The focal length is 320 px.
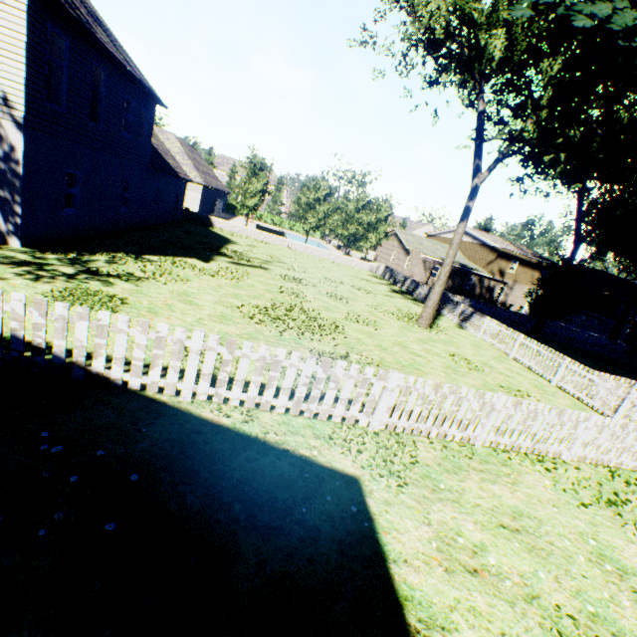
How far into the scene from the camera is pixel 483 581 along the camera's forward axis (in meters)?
3.90

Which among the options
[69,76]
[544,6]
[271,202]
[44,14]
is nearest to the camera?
[44,14]

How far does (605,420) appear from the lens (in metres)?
7.15

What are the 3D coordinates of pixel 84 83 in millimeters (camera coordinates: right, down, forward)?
(-8141, -8176, 11062)

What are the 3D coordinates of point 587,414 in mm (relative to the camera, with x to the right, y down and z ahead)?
(5917, 2111, 7000)

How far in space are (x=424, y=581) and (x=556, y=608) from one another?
174 centimetres

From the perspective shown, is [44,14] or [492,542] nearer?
[492,542]

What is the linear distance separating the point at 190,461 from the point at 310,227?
31.3 metres

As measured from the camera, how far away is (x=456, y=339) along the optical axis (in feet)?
52.3

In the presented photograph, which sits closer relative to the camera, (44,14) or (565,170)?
(44,14)

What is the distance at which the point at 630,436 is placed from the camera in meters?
7.46

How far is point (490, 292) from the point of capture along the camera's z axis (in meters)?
41.4

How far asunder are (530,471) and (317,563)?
5.32 m

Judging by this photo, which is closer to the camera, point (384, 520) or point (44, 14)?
point (384, 520)

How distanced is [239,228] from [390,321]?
21567 millimetres

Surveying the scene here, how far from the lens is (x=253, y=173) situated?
3173 centimetres

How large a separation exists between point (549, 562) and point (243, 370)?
5282 millimetres

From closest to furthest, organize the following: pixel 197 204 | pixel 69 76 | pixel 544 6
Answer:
pixel 69 76 < pixel 544 6 < pixel 197 204

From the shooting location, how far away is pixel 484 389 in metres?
10.3

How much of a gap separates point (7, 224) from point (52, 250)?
123 cm

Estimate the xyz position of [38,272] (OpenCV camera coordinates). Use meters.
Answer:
(-7.59, -1.25, 8.62)

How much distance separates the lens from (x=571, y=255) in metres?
20.9

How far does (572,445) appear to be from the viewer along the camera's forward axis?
732 centimetres
